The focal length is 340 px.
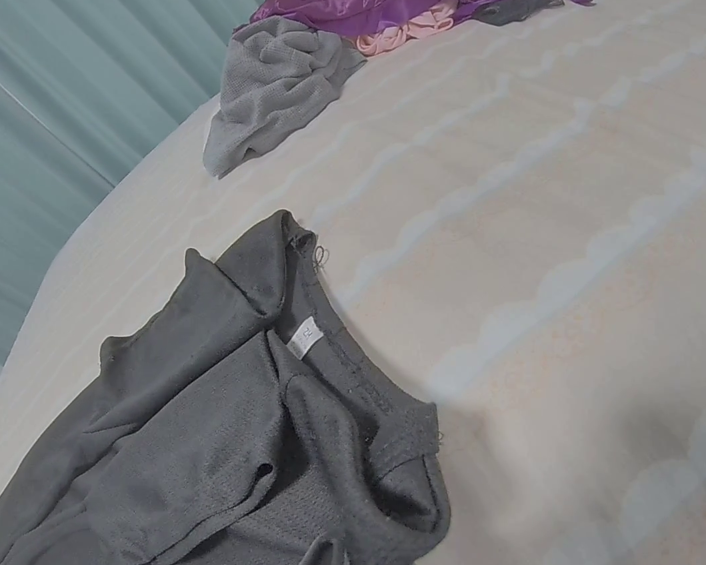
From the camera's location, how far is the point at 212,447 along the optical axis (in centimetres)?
13.3

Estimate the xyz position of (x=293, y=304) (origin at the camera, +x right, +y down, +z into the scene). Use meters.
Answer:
(-0.032, 0.011, 0.185)

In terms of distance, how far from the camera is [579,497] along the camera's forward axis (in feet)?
0.26

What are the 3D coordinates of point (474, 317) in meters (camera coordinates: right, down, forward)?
(0.049, 0.013, 0.136)

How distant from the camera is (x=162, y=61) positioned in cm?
123.9

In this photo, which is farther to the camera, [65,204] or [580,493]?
[65,204]

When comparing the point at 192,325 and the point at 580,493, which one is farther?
the point at 192,325

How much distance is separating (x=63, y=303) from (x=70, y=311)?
10.6cm

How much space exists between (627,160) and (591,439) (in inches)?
5.62

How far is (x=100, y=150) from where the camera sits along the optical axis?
133.4 centimetres

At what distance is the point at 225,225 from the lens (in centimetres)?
31.3

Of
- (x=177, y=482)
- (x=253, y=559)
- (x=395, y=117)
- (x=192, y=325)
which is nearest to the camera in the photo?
(x=253, y=559)

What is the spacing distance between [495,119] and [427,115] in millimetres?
60

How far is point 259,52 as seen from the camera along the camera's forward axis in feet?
1.23

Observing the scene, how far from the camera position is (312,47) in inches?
15.01

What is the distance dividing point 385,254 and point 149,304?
0.25 meters

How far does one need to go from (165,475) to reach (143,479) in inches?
0.78

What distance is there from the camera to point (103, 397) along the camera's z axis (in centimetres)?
22.7

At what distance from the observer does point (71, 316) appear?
1.508 ft

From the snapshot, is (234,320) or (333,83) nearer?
(234,320)

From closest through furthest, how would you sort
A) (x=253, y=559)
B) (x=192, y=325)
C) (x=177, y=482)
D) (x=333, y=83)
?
1. (x=253, y=559)
2. (x=177, y=482)
3. (x=192, y=325)
4. (x=333, y=83)

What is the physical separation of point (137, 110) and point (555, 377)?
1.75m

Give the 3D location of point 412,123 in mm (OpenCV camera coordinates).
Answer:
(45, -125, 263)
